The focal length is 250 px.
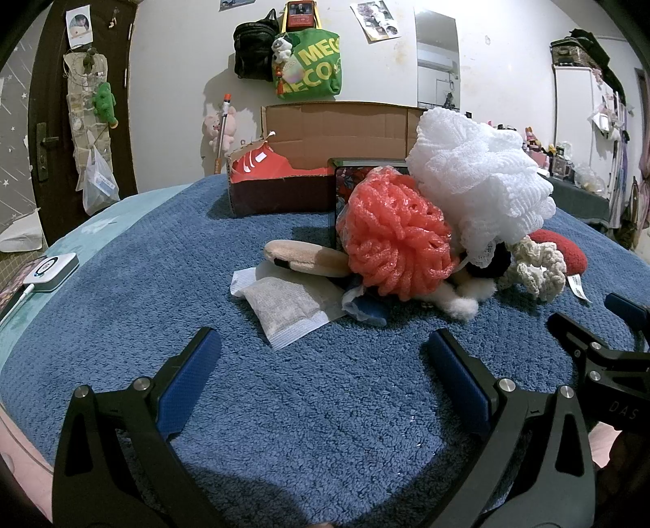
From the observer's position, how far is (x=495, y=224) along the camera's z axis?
9.6 centimetres

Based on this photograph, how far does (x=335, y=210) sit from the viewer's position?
6.67 inches

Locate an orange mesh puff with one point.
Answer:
[396,231]

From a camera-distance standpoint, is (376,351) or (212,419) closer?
(212,419)

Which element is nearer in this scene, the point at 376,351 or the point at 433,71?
the point at 376,351

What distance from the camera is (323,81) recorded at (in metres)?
0.963

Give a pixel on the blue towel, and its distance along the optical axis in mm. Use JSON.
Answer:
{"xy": [284, 406], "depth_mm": 80}

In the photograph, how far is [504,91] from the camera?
3.431ft

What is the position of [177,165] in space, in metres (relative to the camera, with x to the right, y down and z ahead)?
(-0.860, -0.554, 1.229)

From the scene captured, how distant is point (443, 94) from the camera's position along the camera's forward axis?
1103 millimetres

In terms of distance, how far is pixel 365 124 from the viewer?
0.435 meters

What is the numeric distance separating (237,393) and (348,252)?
7.5 centimetres

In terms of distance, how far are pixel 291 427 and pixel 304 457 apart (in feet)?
0.041

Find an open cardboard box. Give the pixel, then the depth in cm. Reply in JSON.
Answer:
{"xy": [284, 187], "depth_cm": 23.6}

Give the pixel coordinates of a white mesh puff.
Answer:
(479,182)

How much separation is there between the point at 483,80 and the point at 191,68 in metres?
1.748

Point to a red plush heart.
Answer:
(566, 253)

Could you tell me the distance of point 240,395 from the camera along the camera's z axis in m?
0.082

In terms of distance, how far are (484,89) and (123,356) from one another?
1.857 meters

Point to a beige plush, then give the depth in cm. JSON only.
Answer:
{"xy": [305, 258], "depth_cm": 13.0}

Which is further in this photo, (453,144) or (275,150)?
(275,150)

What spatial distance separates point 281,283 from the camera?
129mm

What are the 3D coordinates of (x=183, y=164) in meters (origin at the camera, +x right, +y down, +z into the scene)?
(-0.815, -0.555, 1.229)
